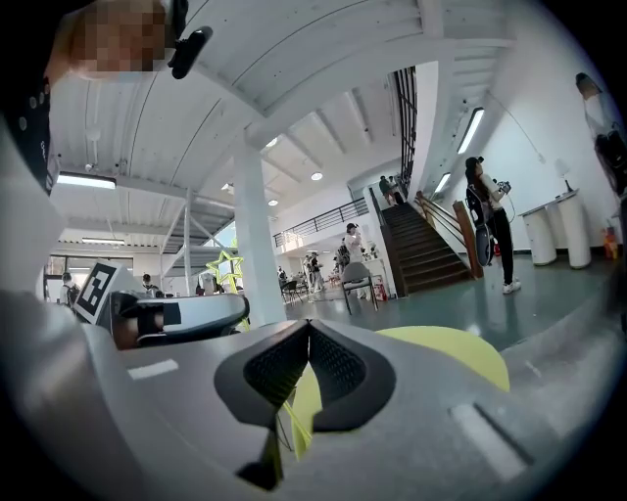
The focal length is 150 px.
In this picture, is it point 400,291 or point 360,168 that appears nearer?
point 400,291

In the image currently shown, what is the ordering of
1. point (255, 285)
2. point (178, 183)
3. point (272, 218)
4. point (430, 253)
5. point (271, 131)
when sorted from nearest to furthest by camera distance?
point (255, 285) < point (271, 131) < point (178, 183) < point (430, 253) < point (272, 218)

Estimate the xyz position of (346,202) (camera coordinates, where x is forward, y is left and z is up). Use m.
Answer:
(7.122, -1.739, 2.256)

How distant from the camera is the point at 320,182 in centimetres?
761.7

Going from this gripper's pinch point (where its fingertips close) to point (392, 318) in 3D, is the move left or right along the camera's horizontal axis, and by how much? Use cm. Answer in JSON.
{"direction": "right", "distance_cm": 99.2}

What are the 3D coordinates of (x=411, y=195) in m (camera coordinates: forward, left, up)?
(4.362, -3.433, 1.781)

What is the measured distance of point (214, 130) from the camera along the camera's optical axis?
1299mm

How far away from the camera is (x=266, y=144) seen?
4.970ft

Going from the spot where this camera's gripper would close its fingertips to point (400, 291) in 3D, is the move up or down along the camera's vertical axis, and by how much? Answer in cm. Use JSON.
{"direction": "down", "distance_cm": 68.2}

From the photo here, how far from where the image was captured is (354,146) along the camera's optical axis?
20.586 feet

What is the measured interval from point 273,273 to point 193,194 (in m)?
1.011

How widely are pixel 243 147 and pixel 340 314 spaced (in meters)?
2.692

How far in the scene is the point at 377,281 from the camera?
2.521m

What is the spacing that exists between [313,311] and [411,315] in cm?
186.1

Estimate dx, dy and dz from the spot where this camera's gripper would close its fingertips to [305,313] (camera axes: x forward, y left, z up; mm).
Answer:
(2740, 118, -1288)

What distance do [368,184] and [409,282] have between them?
6714 millimetres

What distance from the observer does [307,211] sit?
8.096 meters

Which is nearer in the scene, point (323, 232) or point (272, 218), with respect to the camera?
point (323, 232)

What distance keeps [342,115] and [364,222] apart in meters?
4.408

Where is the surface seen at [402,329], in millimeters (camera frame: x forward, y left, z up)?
(554, -405, -367)

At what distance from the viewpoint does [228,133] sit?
141.8cm

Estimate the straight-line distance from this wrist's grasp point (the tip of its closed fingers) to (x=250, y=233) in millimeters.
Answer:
1220

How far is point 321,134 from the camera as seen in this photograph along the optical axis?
17.724 ft

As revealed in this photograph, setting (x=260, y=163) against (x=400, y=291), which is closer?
(x=260, y=163)

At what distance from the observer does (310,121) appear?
15.379 feet

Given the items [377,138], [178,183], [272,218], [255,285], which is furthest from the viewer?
[272,218]

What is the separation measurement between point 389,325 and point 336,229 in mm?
5764
